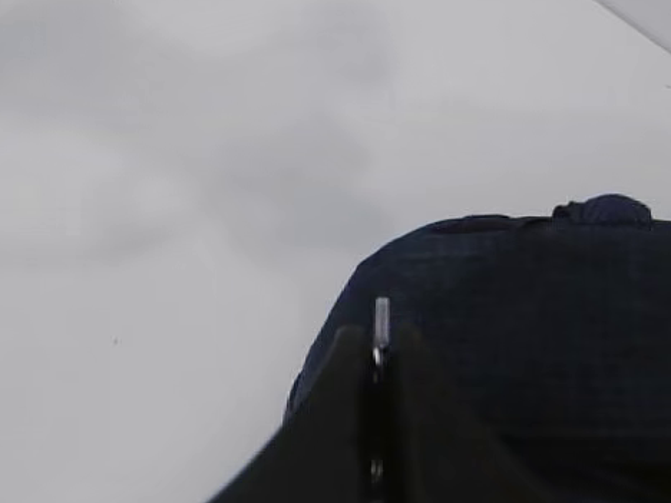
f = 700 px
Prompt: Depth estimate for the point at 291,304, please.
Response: About 15.0 in.

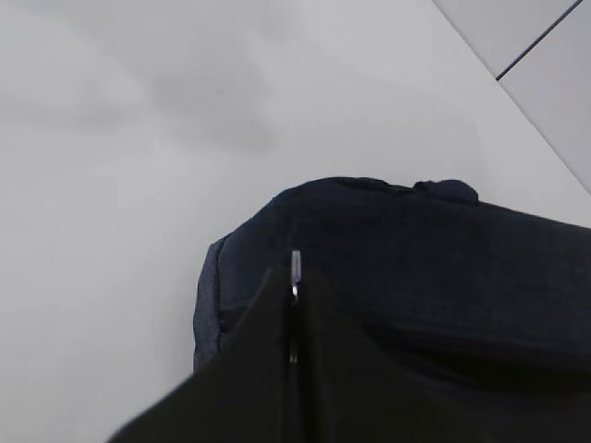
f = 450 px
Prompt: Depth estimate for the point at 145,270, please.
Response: About 12.7 in.

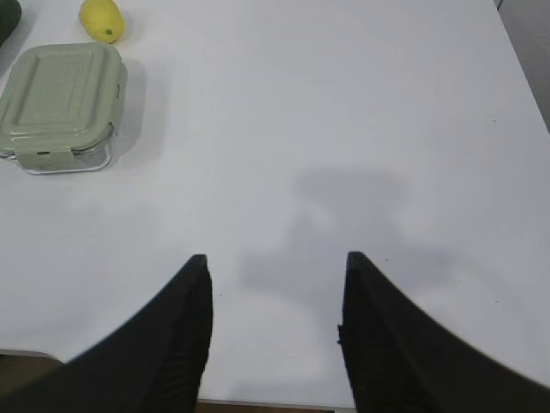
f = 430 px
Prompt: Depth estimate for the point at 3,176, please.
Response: About 16.1 in.

